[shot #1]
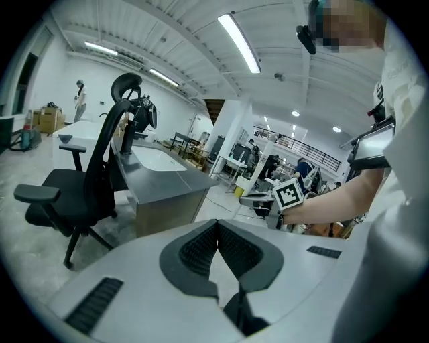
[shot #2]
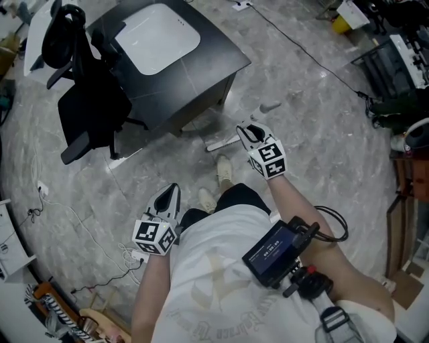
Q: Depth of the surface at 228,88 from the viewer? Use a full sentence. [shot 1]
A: The depth of the surface at 228,88 is 2.69 meters.
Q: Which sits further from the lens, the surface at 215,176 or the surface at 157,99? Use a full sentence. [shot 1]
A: Given the surface at 157,99 and the surface at 215,176, the farther one from the lens is the surface at 157,99.
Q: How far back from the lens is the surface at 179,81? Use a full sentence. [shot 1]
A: The image puts the surface at 179,81 at a depth of 2.82 meters.
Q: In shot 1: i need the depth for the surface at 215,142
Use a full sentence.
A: From the lens, the surface at 215,142 is about 3.41 meters away.
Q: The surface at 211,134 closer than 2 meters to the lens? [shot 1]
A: No.
